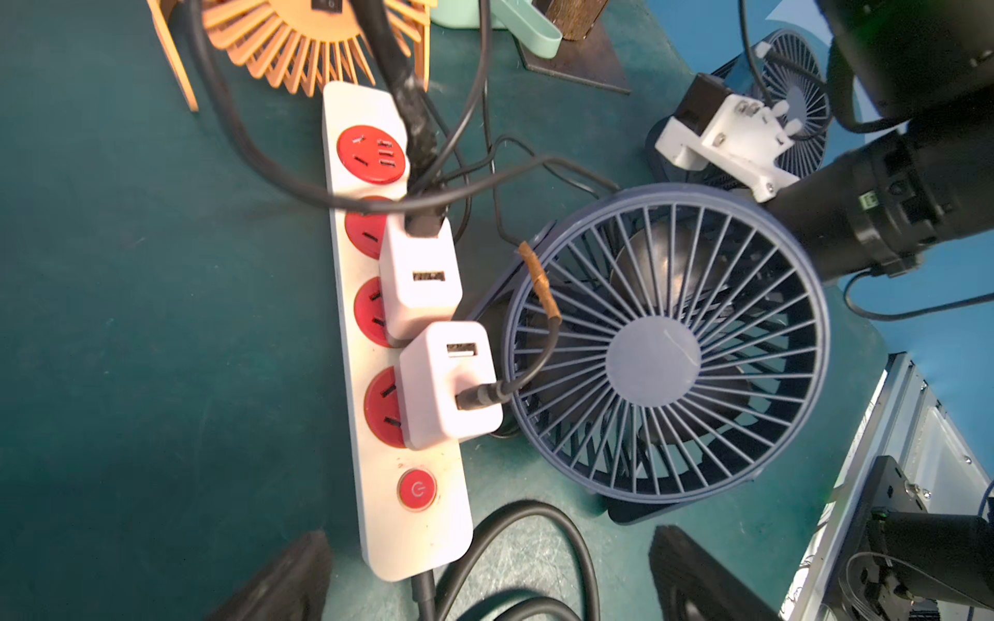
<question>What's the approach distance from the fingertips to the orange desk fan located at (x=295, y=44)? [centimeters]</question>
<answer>Close to 15.7 centimeters.</answer>
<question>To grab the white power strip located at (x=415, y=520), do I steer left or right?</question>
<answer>It's left for the white power strip located at (x=415, y=520).</answer>
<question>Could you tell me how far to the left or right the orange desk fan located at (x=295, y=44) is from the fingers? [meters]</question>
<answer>Maybe 0.101 meters to the left.</answer>
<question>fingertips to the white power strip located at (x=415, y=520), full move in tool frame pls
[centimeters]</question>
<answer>The hand-frame displacement from the fingertips to the white power strip located at (x=415, y=520) is 3.2 centimeters to the left, 4.5 centimeters down and 3.1 centimeters forward.</answer>
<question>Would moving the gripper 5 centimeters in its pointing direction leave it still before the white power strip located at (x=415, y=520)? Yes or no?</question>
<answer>No.</answer>
